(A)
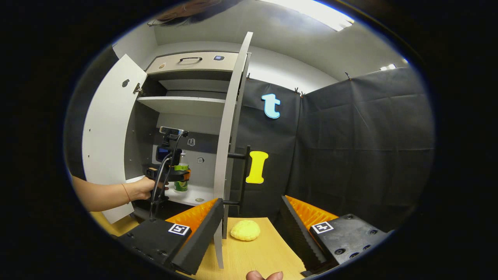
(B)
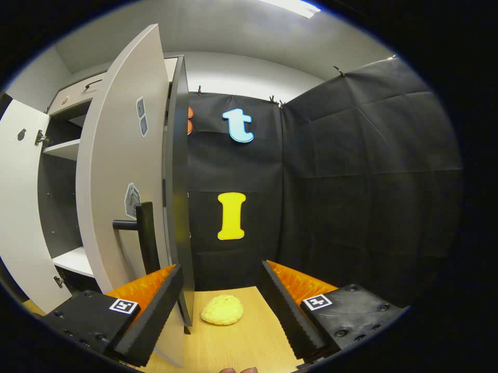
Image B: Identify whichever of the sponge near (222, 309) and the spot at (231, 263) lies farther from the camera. spot at (231, 263)
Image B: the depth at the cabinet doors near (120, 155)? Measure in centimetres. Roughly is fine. 12
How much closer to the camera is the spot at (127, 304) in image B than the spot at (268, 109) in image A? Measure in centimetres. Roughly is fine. 108
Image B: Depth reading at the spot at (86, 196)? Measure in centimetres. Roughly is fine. 7
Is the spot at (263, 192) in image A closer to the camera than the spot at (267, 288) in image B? No.
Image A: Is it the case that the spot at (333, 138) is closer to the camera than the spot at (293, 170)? Yes.
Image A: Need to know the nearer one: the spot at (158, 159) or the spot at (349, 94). spot at (158, 159)
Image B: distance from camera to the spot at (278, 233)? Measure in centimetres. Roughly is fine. 108
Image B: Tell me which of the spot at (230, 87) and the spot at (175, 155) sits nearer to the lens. spot at (175, 155)
